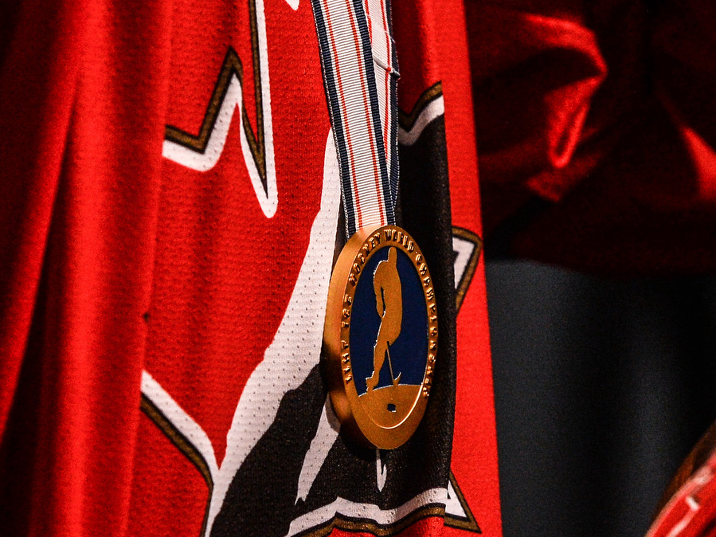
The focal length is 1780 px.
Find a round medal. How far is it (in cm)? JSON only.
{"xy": [381, 336], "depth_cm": 60.2}
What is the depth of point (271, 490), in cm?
55.7
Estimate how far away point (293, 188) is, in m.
0.57
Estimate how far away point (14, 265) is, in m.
0.47
